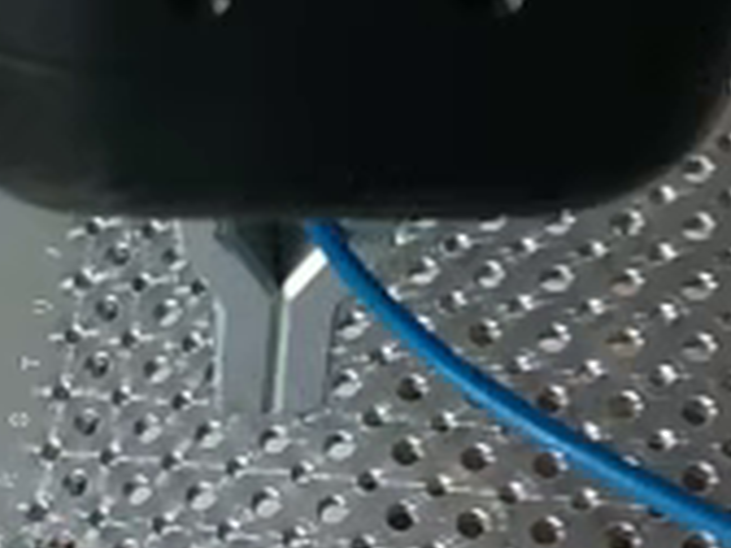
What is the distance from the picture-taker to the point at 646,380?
0.40 meters

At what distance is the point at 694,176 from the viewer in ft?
1.41

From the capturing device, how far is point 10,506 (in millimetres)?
397

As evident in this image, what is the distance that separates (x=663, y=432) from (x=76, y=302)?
0.18 meters

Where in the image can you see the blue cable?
(650,502)

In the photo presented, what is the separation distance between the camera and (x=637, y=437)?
0.39 metres

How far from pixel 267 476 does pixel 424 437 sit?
4.8cm

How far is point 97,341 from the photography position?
418 millimetres

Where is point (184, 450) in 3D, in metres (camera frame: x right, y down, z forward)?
(-0.055, 0.054, 0.399)

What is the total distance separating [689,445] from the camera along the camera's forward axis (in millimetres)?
392

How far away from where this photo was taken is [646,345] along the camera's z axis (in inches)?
15.96

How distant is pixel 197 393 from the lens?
0.41 meters

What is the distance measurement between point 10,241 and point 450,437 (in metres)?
0.16

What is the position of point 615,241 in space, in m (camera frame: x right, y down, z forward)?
(0.075, -0.010, 0.421)

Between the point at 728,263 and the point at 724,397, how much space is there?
44 millimetres
